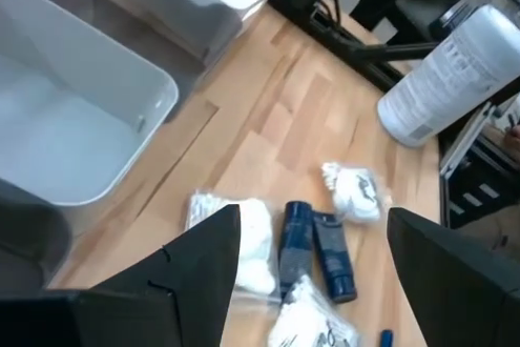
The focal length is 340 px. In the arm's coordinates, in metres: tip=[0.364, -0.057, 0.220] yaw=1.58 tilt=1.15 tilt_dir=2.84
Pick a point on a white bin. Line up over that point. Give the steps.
White bin: pixel (61, 103)
Spot straight below the gripper: (139, 344)
Gap right in the image ≈ -0.120 m
Gap up in the image ≈ 0.179 m
Image right, in the arm's axes = (cos(yaw), sin(yaw)) = (cos(1.58), sin(1.58)) = (-0.009, 1.000)
Image up, in the arm's axes = (-sin(yaw), cos(yaw)) = (-1.000, -0.009)
Move = gap right * image right + gap up * image up = -0.120 * (-0.009, 1.000) + 0.179 * (-1.000, -0.009) = (-0.178, -0.122) m
Goal = tip + move = (0.364, -0.057) + (-0.178, -0.122) = (0.186, -0.179) m
Length of the move = sqrt((-0.178)^2 + (-0.122)^2) = 0.216 m
Already lined up (within 0.02 m)? 0.216 >= 0.02, so no
